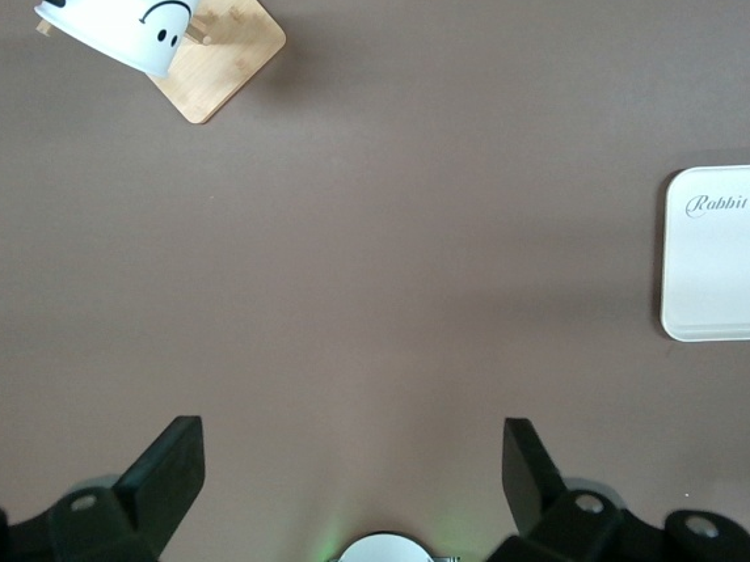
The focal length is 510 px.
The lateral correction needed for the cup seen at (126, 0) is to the left.
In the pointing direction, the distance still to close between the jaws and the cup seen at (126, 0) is 198 millimetres.
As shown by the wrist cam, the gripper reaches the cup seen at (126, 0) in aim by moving up.
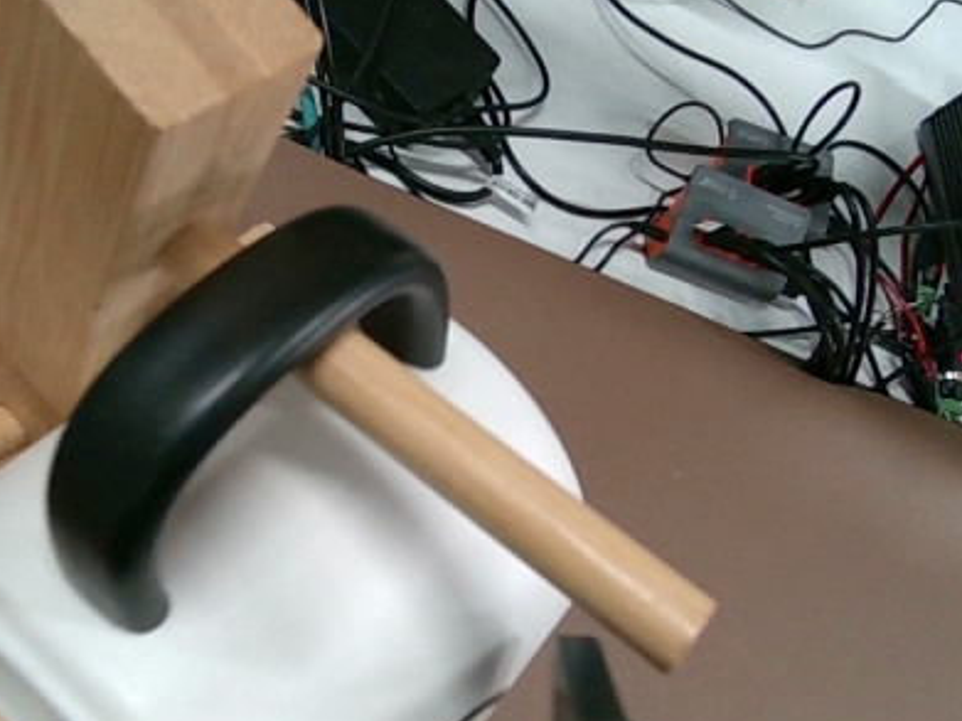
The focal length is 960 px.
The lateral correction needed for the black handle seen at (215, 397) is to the left.
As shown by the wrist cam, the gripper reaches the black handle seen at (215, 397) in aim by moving up.
